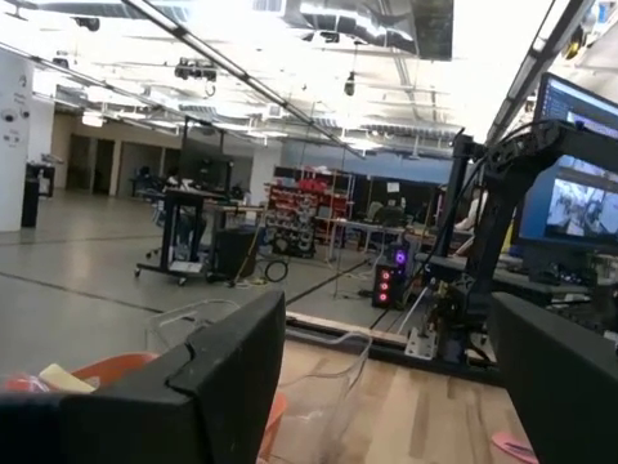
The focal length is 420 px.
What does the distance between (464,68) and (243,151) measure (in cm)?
249.1

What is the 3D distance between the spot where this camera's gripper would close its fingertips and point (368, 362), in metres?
0.470

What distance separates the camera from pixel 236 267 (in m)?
3.528

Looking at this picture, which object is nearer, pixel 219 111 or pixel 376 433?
pixel 376 433

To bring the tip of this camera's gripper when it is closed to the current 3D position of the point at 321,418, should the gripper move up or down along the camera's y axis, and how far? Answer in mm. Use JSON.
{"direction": "down", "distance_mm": 170}

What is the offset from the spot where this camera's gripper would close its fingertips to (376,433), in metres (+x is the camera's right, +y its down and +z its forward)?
(0.046, 0.179, 0.296)

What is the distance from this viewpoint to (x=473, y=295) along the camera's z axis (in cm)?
65.2

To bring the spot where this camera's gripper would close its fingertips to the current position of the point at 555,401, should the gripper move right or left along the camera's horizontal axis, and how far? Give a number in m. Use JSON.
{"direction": "right", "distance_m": 0.025}

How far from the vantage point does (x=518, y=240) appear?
2.781ft

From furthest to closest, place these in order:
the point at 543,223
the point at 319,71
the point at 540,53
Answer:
the point at 319,71 > the point at 540,53 > the point at 543,223

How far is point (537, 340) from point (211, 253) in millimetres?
3429

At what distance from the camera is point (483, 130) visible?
14.973ft

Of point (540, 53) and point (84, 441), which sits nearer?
point (84, 441)

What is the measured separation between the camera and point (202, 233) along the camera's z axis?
11.374ft

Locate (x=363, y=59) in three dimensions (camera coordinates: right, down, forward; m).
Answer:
(0.579, -1.806, 4.354)

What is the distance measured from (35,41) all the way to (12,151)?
140.5 centimetres

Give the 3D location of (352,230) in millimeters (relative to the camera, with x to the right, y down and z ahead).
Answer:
(460, -19, 4383)

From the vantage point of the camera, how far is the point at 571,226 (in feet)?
2.920

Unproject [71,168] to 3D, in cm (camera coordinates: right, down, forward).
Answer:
(-272.9, -73.4, 508.9)

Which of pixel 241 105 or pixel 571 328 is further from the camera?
pixel 241 105

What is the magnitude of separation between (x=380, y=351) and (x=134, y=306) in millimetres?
2430

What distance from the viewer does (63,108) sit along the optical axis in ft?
16.520

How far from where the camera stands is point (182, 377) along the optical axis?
6.5 cm

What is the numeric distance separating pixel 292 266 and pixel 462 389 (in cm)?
352.2

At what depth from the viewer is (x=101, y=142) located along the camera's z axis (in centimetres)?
504.2

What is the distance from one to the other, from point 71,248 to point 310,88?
2.777m

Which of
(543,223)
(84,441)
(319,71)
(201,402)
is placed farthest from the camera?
(319,71)
